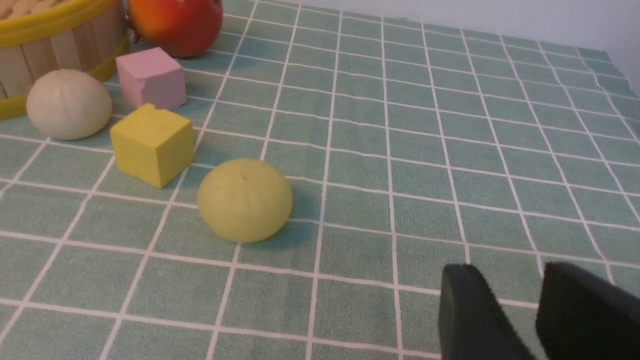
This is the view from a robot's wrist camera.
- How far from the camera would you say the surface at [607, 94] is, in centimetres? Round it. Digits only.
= 48
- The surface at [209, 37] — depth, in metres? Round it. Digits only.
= 0.40
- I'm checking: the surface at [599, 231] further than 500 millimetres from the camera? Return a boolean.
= False
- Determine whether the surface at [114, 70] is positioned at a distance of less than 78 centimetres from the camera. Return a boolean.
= True
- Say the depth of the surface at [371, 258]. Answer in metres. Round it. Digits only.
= 0.28
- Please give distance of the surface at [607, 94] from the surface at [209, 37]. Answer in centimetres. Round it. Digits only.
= 41
